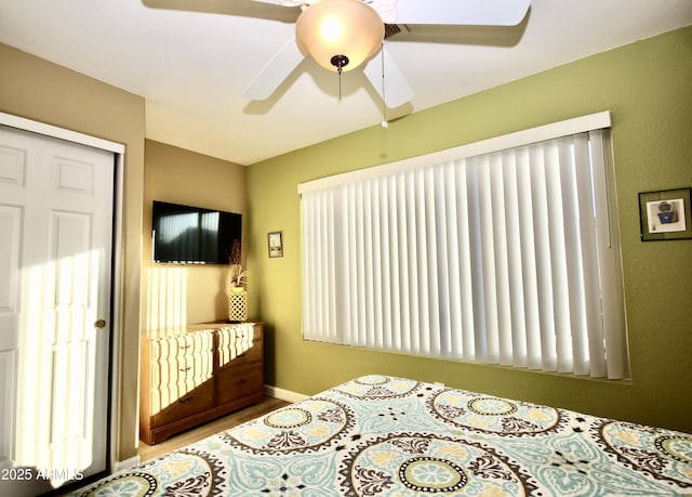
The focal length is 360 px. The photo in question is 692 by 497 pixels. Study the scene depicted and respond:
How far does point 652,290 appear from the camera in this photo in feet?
6.69

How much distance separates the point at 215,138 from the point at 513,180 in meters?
2.61

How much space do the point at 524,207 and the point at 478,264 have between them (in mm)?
496

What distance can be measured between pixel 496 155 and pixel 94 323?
2934 mm

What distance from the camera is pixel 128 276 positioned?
98.9 inches

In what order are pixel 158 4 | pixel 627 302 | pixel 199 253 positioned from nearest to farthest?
pixel 158 4 < pixel 627 302 < pixel 199 253

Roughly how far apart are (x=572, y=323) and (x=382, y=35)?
199 centimetres

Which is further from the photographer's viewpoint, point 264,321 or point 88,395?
point 264,321

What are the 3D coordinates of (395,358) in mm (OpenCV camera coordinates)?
(408, 915, 3021)

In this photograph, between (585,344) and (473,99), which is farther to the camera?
(473,99)

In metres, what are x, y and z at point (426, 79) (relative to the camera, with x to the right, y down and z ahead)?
(0.55, -1.15, 2.49)

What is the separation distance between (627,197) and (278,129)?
2.63 meters

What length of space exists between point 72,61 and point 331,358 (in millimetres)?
2922

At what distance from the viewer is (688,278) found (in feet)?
6.40

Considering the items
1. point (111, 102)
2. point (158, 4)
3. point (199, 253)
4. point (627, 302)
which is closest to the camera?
point (158, 4)

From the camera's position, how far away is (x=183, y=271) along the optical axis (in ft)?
11.8

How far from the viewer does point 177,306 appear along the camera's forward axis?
11.6 feet

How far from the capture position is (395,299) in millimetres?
3031

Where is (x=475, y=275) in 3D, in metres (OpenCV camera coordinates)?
(0.93, 0.19, 2.62)

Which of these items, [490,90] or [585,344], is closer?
[585,344]

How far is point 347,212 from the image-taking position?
3346 millimetres

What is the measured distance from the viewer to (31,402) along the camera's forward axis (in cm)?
211

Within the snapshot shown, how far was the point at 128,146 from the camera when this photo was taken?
8.38 ft
